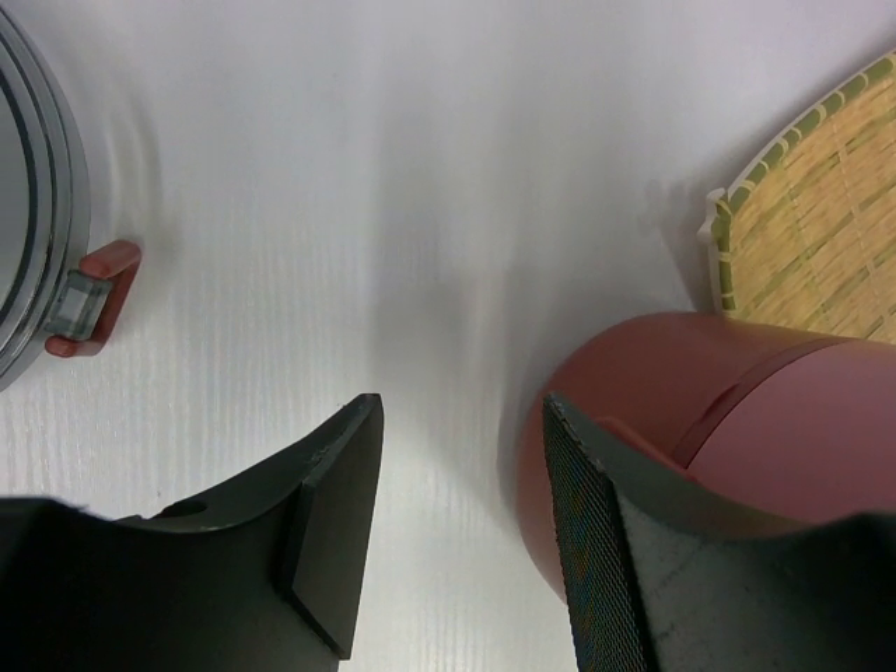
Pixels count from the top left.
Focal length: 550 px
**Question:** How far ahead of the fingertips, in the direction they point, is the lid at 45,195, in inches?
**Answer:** 1.4 inches.

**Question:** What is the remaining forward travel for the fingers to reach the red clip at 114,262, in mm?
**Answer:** 33 millimetres.

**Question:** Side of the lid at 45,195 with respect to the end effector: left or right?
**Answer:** Left.

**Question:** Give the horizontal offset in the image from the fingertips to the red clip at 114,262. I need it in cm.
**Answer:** Left: 9.8 centimetres.

